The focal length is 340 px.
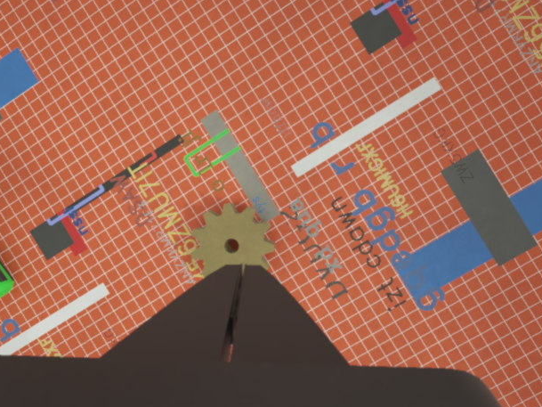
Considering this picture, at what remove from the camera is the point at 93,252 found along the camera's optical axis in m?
0.23

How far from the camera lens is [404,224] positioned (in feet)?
0.72

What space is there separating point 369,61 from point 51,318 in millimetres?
278

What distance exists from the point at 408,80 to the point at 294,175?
94 mm

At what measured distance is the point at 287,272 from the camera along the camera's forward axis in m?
0.22

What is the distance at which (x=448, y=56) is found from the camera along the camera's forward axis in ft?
0.70

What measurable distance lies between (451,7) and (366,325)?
0.685ft

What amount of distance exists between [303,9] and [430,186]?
0.14 m

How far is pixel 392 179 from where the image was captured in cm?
21.8

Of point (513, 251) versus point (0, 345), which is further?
point (0, 345)

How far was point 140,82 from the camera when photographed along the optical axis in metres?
0.23

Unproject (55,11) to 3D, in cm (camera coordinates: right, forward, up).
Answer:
(-14.6, 22.8, 13.1)

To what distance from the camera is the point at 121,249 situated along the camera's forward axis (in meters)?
0.23

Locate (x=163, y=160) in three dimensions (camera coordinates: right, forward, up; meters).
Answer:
(-0.073, 0.226, 0.029)

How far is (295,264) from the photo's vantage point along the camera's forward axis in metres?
0.22
